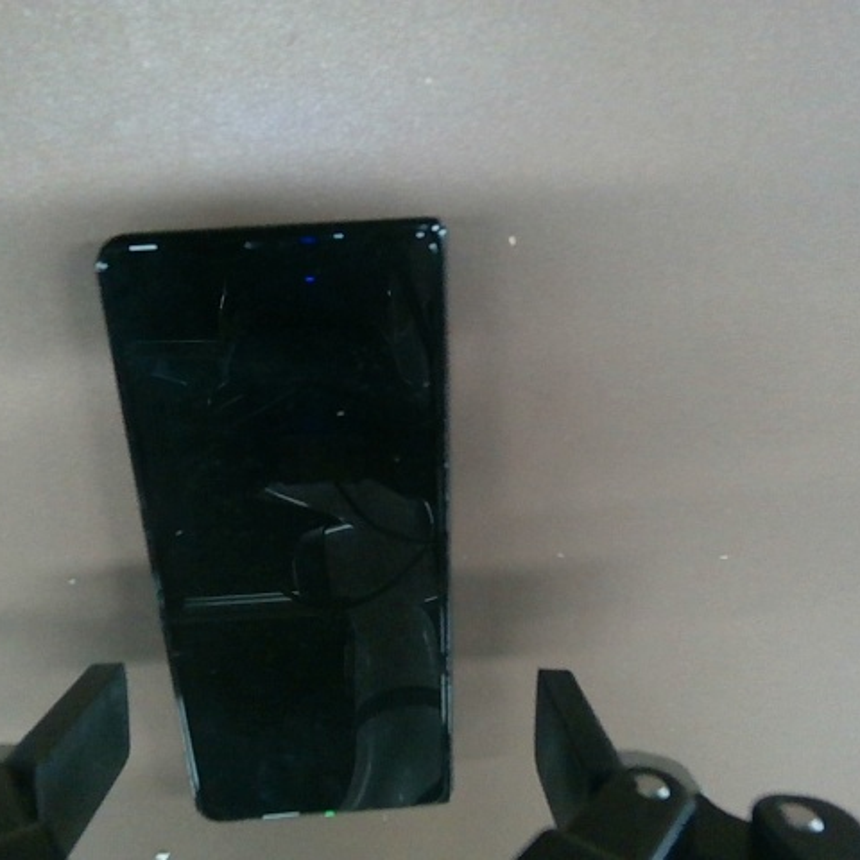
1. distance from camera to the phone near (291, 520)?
16.0 cm.
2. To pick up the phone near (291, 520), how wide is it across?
7.0 cm.
